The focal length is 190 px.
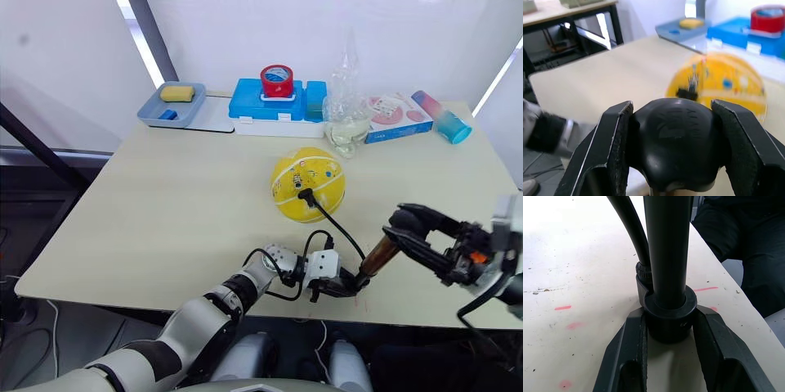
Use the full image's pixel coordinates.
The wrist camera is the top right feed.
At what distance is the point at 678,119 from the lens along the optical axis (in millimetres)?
81

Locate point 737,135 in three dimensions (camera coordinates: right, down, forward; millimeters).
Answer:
(30, 14, 71)

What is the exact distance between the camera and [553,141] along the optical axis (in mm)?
282

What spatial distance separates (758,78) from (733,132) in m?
0.257

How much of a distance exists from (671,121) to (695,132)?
1.0cm

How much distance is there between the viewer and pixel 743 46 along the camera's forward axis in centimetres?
52.8

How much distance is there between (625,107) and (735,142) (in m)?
0.047

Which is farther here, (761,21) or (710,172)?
(761,21)

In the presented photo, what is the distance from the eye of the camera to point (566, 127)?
29.4cm

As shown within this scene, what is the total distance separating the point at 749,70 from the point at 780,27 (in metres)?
0.345

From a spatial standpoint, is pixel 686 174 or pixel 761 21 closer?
pixel 686 174

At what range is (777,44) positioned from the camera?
48.4cm

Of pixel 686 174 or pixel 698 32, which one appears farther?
pixel 698 32

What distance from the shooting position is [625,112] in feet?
0.274

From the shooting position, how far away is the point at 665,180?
0.223 ft

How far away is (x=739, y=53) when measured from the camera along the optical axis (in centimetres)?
54.9

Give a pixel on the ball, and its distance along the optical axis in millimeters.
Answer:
(727, 83), 271 millimeters

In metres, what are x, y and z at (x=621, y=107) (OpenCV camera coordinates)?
(-0.015, 0.004, 0.085)
